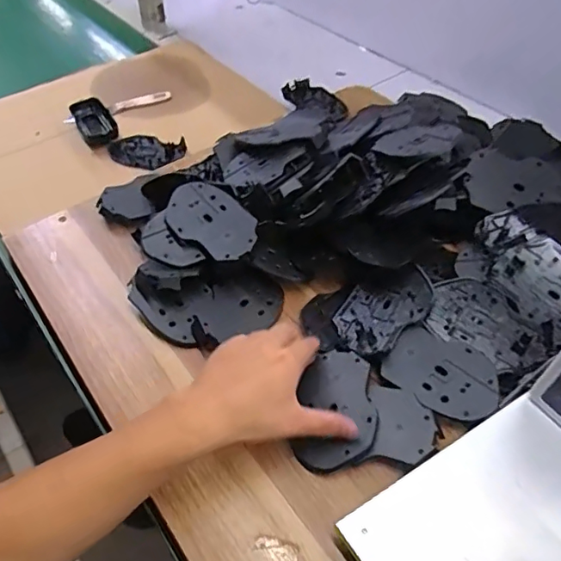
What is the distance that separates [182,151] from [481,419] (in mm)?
556

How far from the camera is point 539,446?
44.9 centimetres

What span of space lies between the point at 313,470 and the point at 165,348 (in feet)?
0.630

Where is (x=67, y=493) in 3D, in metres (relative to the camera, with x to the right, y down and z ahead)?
(-0.156, 0.156, 0.358)

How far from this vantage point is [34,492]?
0.353 meters

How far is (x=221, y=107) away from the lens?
2.900 ft

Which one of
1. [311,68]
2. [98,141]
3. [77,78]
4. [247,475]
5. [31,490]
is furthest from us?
[311,68]

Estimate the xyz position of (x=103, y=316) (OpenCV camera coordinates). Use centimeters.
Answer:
(-19.4, 3.9, 54.9)

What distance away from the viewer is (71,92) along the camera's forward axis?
91.9 cm

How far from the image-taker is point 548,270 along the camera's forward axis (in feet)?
1.741

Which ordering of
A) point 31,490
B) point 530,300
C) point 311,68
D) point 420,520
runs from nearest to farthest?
point 31,490 → point 420,520 → point 530,300 → point 311,68

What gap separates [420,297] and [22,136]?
65.6cm

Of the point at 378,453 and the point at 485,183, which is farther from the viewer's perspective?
the point at 485,183

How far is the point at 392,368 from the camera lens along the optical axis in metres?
0.491

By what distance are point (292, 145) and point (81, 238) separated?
0.294 metres

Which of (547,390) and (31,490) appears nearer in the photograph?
(31,490)

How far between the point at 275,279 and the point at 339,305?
0.073 metres

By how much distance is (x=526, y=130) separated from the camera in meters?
0.705

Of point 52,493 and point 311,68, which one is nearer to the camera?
point 52,493

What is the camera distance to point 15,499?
349 mm

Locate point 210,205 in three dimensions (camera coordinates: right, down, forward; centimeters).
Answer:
(-7.8, -8.2, 56.7)

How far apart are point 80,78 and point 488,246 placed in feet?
2.491

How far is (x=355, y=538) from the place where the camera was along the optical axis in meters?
0.383
